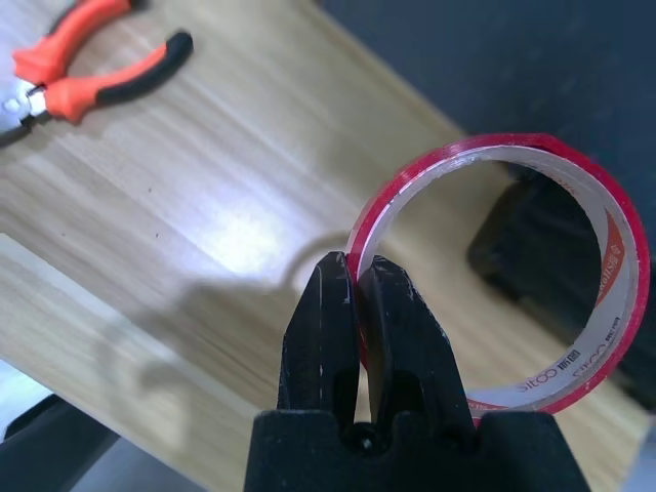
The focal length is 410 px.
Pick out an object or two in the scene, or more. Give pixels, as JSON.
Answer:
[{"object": "thin red tape ring", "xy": [616, 246]}]

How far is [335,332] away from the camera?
8.8 cm

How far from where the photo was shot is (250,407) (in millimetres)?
241

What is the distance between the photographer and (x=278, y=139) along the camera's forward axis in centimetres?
26.3

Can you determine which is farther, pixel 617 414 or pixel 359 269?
pixel 617 414

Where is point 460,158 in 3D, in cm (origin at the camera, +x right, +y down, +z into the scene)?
(4.0, -2.5, 11.6)

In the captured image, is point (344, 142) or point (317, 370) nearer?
point (317, 370)

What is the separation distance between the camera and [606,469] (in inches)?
11.44

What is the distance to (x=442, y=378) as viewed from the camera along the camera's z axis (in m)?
0.080

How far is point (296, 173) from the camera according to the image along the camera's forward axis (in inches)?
10.34

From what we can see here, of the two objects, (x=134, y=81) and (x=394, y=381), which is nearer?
(x=394, y=381)

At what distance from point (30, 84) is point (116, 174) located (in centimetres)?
7.0

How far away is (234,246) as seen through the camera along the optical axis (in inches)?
9.84

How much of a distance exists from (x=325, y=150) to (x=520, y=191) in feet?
0.438

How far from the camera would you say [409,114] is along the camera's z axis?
0.931 feet

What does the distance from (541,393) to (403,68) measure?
0.722 ft

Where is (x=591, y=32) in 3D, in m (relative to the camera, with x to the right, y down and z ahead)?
(0.122, -0.097, 0.181)

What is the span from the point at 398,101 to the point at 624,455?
305 mm
